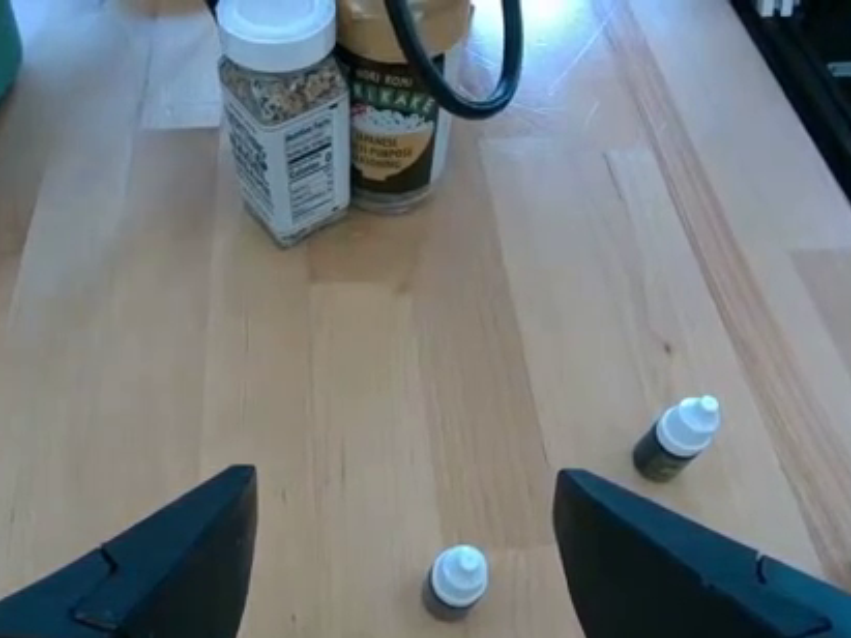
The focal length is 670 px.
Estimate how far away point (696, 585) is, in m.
0.069
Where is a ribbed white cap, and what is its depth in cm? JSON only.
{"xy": [259, 40], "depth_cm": 24.0}
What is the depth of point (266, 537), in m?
0.256
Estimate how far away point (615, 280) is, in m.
0.319
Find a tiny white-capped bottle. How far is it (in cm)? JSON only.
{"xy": [682, 431], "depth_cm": 23.9}
